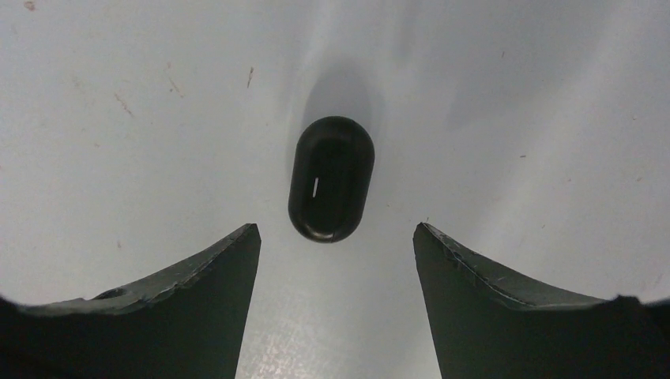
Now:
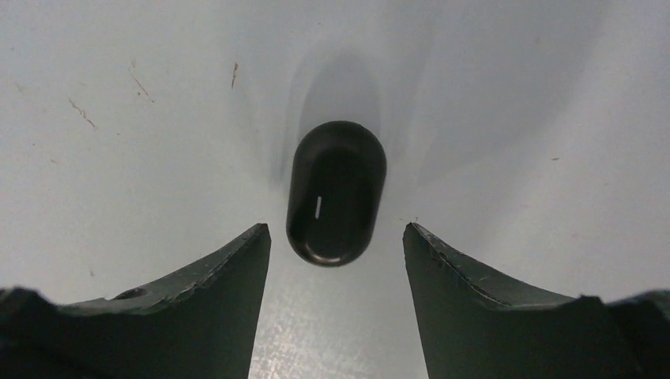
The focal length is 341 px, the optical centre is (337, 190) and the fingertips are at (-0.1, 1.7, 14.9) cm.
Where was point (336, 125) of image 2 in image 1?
[333, 119]
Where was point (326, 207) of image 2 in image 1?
[322, 188]
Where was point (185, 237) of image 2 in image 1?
[201, 214]
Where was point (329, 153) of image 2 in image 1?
[326, 143]
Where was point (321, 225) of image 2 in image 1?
[318, 204]
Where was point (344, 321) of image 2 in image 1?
[337, 299]
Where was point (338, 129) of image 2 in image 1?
[334, 123]
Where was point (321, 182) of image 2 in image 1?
[318, 167]
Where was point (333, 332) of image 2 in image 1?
[328, 308]
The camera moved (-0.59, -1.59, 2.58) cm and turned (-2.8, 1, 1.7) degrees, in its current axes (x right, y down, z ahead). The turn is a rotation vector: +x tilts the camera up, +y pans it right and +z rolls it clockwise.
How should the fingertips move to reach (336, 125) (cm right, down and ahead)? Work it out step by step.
Same point in image 1: (333, 119)
Lens distortion: small
Without the rotation = (333, 119) rotated by (2.8, -1, -1.7) degrees = (325, 102)
Parallax in y = 102 - 125 = -23 px
Pixels from centre = 102 - 190 = -88 px
Depth = (focal length * move down - pixels from centre * move ahead) / parallax = (341 * (-1.59) - (-88) * 2.58) / (-23) = (-542.19 - (-227.04)) / (-23) = -315.15 / (-23) = 13.7 cm
Right of the camera = (x - centre x) * depth / focal length = (336 - 337) * 13.7 / 341 = 0.0 cm
Down from the camera = (y - centre y) * depth / focal length = (125 - 190) * 13.7 / 341 = -2.6 cm
From the fingertips = (right, down, depth) - fingertips = (0.0, -2.6, 13.7) - (-0.1, 1.7, 14.9) = (0.1, -4.3, -1.2) cm
Would the fingertips close on that exact spot? no
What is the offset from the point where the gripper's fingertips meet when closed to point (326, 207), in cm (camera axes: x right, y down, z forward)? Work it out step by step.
Same point in image 1: (322, 188)
Lens distortion: small
Without the rotation = (322, 188) rotated by (2.8, -1, -1.7) degrees = (316, 172)
Parallax in y = 172 - 207 = -35 px
Pixels from centre = 172 - 190 = -18 px
Depth = (focal length * move down - pixels from centre * move ahead) / parallax = (341 * (-1.59) - (-18) * 2.58) / (-35) = (-542.19 - (-46.44)) / (-35) = -495.75 / (-35) = 14.2 cm
Right of the camera = (x - centre x) * depth / focal length = (326 - 337) * 14.2 / 341 = -0.5 cm
Down from the camera = (y - centre y) * depth / focal length = (207 - 190) * 14.2 / 341 = 0.7 cm
From the fingertips = (right, down, depth) - fingertips = (-0.5, 0.7, 14.2) - (-0.1, 1.7, 14.9) = (-0.4, -1.0, -0.7) cm
Would the fingertips close on that exact spot? maybe
